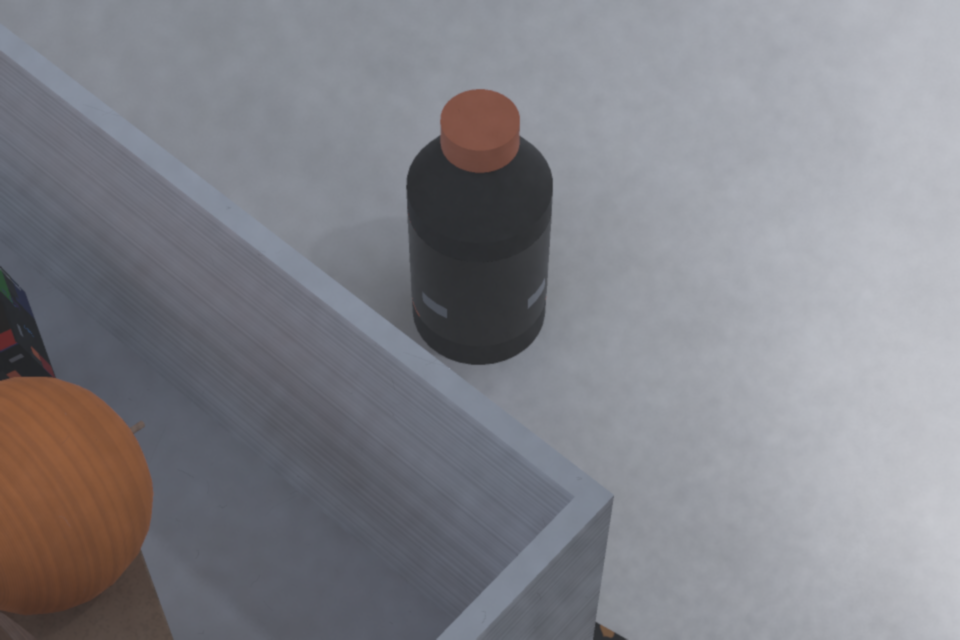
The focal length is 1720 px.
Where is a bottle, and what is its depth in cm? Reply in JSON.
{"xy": [479, 232], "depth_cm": 65.9}
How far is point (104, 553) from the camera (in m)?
0.541
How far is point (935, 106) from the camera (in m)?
0.815
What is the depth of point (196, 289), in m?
0.621
